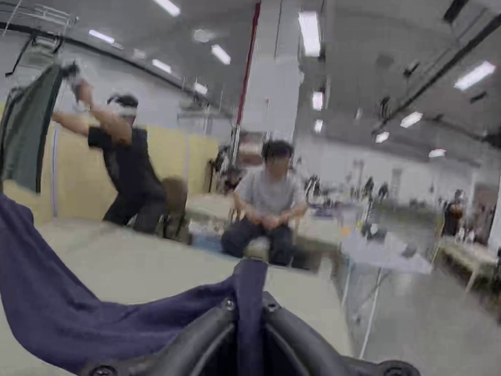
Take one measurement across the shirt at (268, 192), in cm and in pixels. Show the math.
True size ≈ 54.5 cm
Edges: (238, 185), (304, 201)
Apparent size = √((304 − 238)² + (201 − 185)²) = 68 px
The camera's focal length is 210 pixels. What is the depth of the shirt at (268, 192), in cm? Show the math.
Depth = focal length × true size ÷ apparent size = 210 × 54.5 ÷ 68 = 168.3 cm
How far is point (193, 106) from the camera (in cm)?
883.0
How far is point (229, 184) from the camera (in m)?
3.484
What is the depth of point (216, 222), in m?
2.053
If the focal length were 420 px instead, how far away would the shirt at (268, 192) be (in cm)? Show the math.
Depth = focal length × true size ÷ apparent size = 420 × 54.5 ÷ 68 = 336.6 cm
